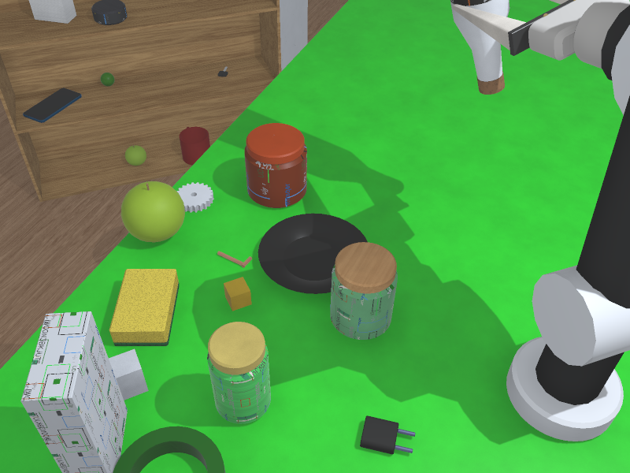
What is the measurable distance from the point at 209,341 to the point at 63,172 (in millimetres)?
1527

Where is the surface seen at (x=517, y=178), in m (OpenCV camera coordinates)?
(0.315, -0.090, 0.985)

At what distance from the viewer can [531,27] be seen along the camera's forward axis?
1.855 feet

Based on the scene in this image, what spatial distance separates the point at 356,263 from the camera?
71.4cm

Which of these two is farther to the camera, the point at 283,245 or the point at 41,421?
the point at 283,245

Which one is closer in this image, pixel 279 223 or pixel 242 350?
pixel 242 350

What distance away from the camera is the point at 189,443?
0.637 metres

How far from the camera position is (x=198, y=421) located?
26.81 inches

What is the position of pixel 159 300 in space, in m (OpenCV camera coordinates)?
(-0.186, 0.077, 0.760)

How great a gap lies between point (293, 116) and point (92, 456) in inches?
26.93

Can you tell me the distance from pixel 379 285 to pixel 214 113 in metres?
1.530

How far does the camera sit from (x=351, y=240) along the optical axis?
0.866 metres

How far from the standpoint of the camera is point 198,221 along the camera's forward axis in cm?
90.6

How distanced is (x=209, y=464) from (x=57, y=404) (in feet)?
0.574

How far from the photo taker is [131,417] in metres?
0.683

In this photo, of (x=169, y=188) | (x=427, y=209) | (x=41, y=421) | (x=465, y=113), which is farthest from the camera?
(x=465, y=113)

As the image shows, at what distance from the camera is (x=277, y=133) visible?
0.898 meters
